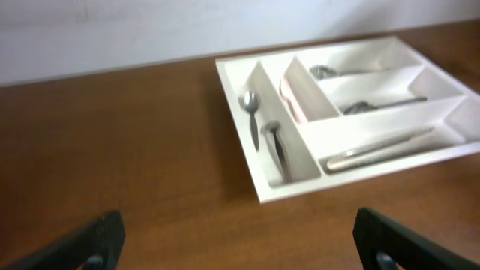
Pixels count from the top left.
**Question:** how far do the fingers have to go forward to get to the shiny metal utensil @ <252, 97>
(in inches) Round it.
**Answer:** 16 in

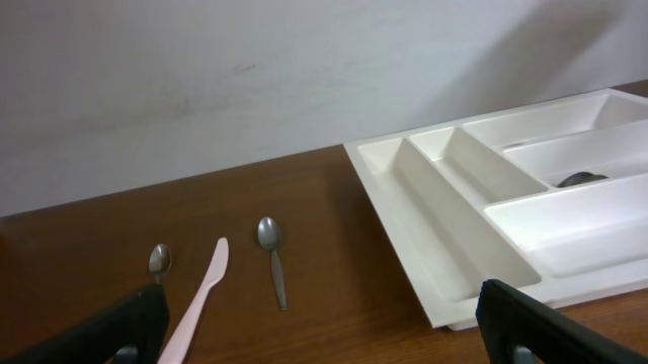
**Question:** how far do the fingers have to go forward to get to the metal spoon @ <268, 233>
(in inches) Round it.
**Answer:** 10 in

